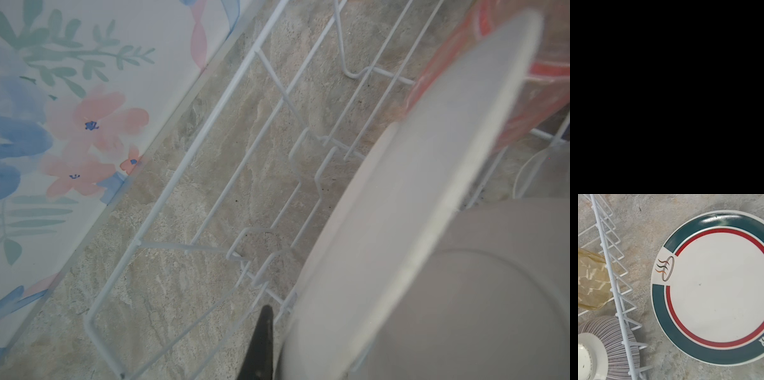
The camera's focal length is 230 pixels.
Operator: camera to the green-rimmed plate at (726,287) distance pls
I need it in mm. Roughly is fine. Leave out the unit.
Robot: 299
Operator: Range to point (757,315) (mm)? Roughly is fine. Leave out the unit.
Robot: 280
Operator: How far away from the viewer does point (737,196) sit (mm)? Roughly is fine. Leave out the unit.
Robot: 319
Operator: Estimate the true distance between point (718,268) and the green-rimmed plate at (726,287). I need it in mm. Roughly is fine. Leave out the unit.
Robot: 26
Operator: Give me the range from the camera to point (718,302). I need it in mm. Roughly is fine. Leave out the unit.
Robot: 298
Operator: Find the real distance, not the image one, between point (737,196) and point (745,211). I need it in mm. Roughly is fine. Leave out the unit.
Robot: 25
